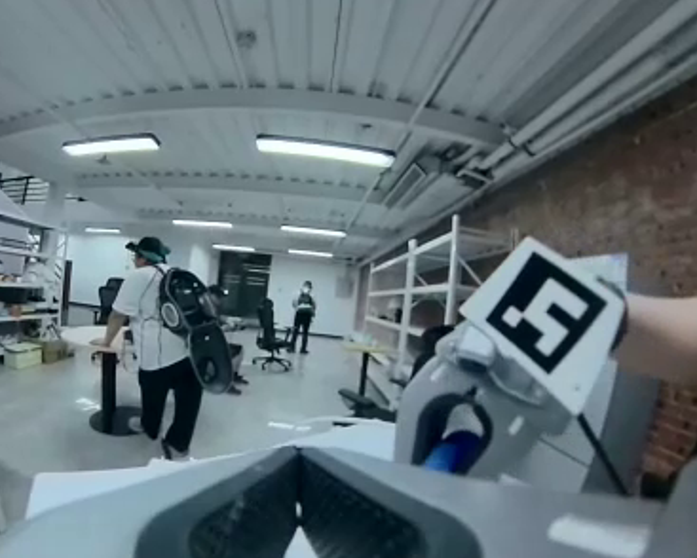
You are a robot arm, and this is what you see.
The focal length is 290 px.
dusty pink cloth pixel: Not in view
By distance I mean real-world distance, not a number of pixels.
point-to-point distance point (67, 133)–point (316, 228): 340 centimeters
